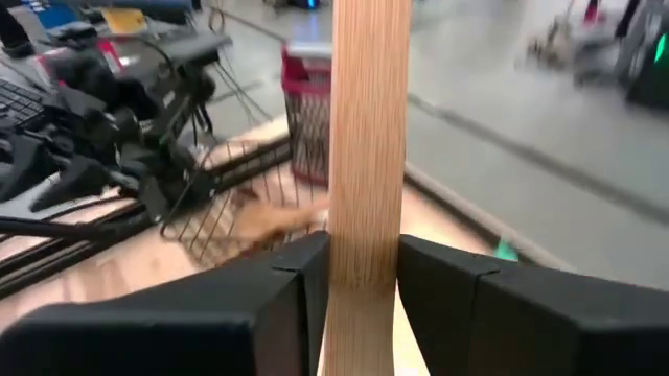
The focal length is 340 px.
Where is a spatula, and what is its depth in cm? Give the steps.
Position in the image: (366, 137)
Endpoints: (329, 187), (401, 188)
Apparent size = sqrt((401 - 329)**2 + (188 - 187)**2) = 72 px
Physical size ~ 2.1 cm
Depth = focal length * physical size / apparent size = 340 * 2.1 / 72 = 9.9 cm
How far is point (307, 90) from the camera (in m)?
0.567
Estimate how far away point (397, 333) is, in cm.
44.6
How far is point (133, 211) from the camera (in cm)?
66.1
